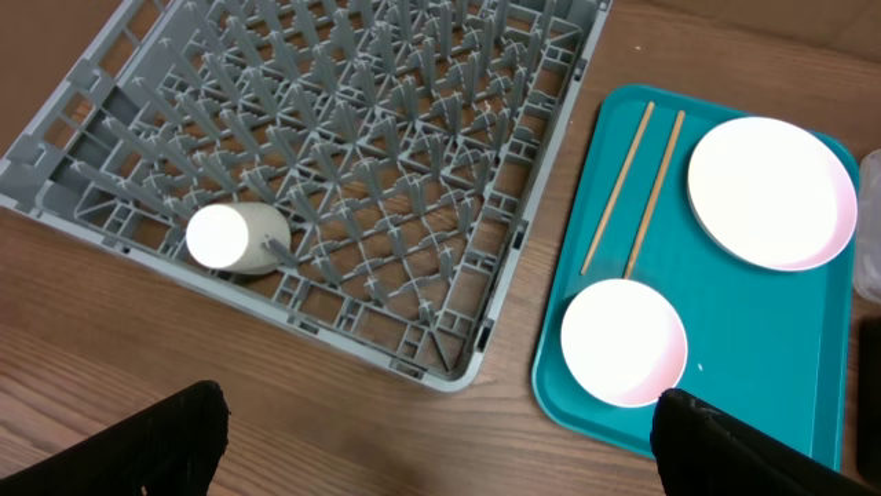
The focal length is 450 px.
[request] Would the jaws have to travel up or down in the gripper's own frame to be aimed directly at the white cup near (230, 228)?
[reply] down
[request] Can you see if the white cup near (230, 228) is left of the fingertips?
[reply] yes
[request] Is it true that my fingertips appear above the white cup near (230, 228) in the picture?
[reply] no
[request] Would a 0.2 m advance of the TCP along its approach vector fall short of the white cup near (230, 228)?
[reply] yes
